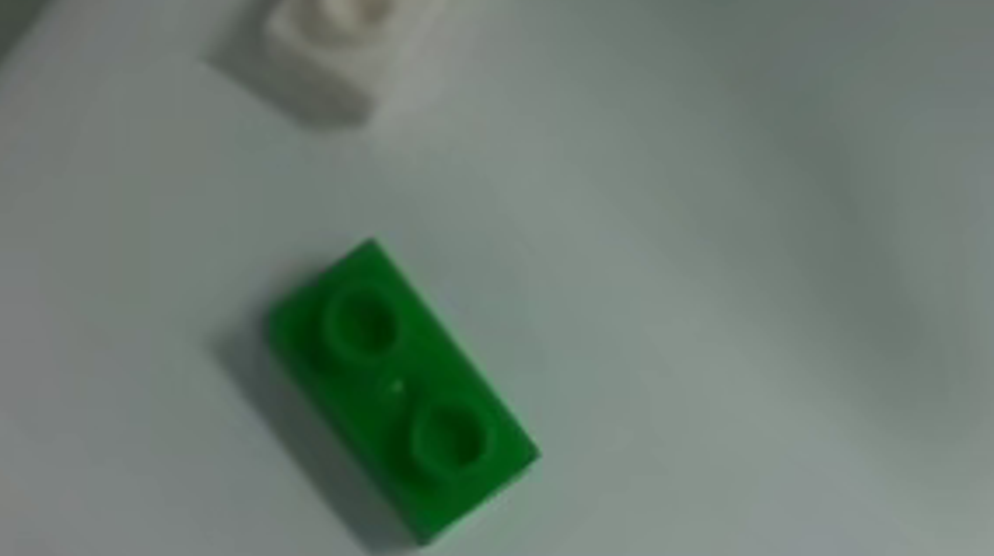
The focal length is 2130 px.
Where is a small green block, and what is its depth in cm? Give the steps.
Pixel: (358, 340)
Edge pixels: (313, 282), (485, 503)
Apparent size = sqrt((485 - 313)**2 + (503 - 282)**2) = 280 px
Physical size ~ 3.1 cm
Distance from the camera = focal length * physical size / apparent size = 2130 * 3.1 / 280 = 23.6 cm
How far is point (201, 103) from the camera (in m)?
0.246
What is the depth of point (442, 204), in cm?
24.8
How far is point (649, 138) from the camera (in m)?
0.254
